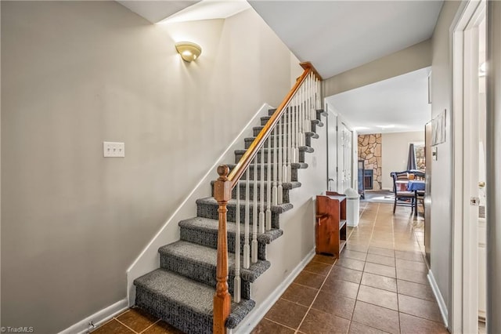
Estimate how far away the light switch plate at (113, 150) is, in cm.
179.2
